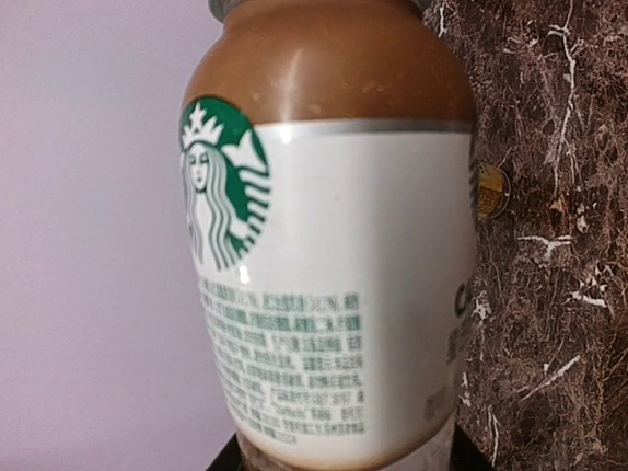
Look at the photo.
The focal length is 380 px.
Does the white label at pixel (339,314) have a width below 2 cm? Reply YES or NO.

NO.

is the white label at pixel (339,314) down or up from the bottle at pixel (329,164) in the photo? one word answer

down

